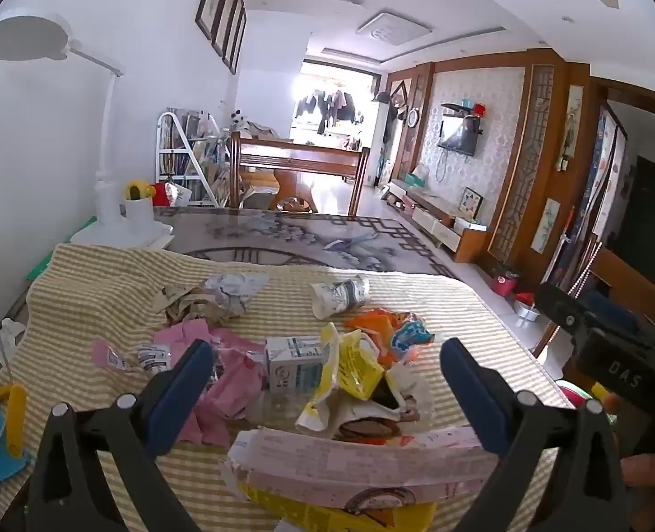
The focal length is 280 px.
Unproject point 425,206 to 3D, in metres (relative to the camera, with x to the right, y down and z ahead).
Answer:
(1.190, -0.714, 3.164)

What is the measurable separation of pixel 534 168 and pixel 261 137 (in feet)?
10.11

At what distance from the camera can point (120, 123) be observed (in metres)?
0.58

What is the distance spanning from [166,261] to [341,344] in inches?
14.03

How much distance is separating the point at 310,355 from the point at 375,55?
5.03 meters

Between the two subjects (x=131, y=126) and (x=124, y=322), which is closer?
(x=124, y=322)

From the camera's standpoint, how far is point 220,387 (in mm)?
188

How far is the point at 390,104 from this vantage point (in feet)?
14.83

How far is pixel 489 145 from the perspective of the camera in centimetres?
246.5

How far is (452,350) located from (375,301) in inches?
13.84

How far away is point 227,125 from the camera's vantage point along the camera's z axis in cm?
291.2

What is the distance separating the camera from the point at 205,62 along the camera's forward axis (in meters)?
1.30

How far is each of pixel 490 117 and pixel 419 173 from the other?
1.54m

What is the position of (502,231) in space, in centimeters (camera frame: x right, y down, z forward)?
(170.2, -33.4, 230.2)

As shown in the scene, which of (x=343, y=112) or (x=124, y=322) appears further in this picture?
(x=343, y=112)

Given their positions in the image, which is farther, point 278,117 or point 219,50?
point 278,117

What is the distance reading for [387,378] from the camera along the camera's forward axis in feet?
0.53

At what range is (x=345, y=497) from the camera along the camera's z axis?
4.36 inches

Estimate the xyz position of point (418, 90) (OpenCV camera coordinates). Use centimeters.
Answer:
(143.9, -278.7, 359.3)

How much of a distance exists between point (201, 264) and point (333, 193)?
3685 millimetres

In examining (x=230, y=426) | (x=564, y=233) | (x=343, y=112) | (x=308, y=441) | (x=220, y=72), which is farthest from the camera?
(x=343, y=112)

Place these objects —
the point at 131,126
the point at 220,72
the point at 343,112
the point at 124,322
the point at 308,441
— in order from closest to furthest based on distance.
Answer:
the point at 308,441 < the point at 124,322 < the point at 131,126 < the point at 220,72 < the point at 343,112

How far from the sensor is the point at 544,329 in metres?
1.72
